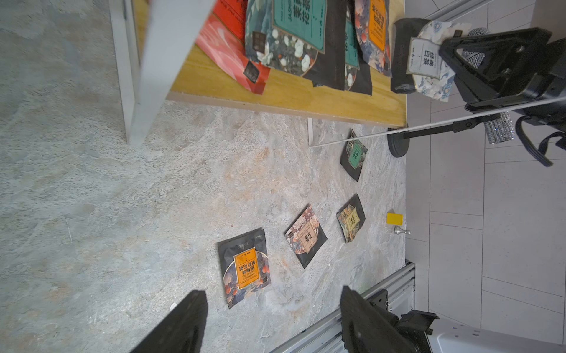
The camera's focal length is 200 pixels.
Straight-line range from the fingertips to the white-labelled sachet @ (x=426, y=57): 31.3 cm.
